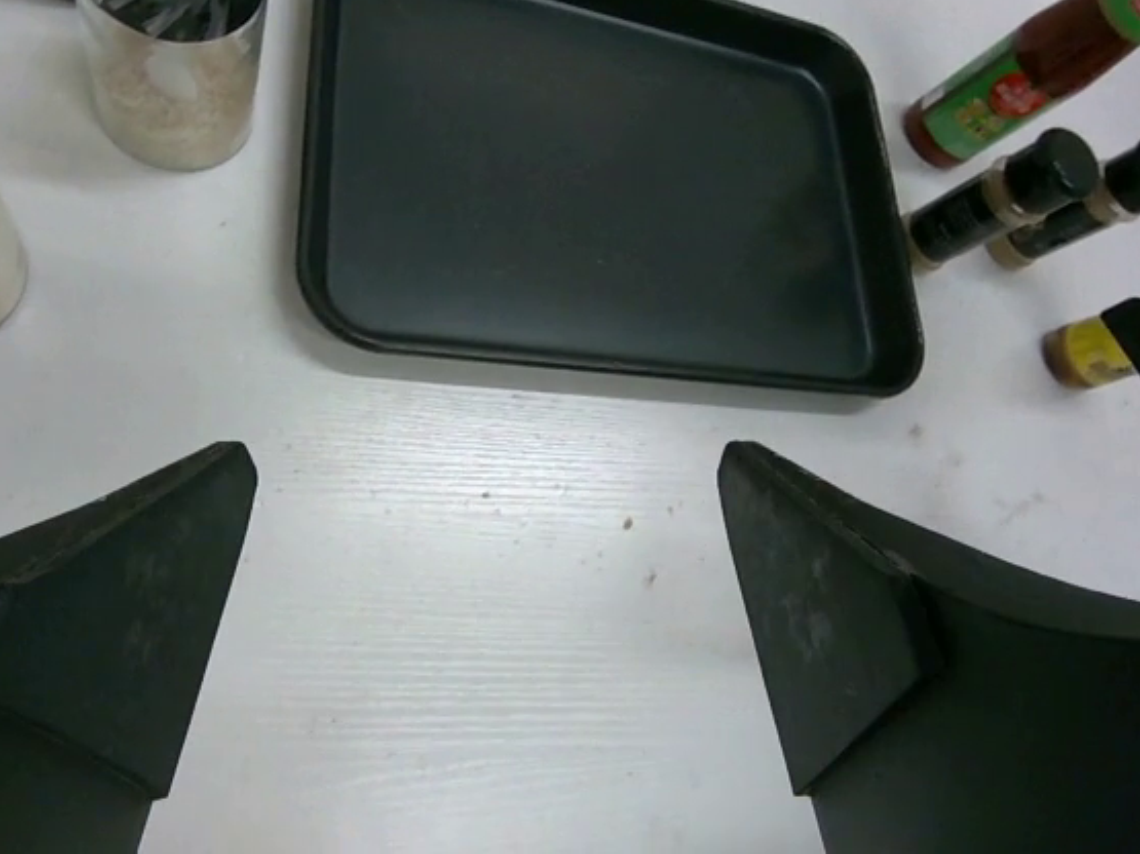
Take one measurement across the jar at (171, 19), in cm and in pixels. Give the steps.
True size: about 6.1 cm
Endpoints: (81, 19), (263, 19)
Apparent size = 263 - 81 = 182 px
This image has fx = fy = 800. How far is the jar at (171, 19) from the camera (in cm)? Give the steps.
Distance from the camera = focal length * true size / apparent size = 800 * 6.1 / 182 = 26.8 cm
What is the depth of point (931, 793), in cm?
7.6
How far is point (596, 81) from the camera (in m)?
0.45
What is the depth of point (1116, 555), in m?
0.49
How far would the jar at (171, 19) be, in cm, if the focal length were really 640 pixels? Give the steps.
Distance from the camera = focal length * true size / apparent size = 640 * 6.1 / 182 = 21.5 cm
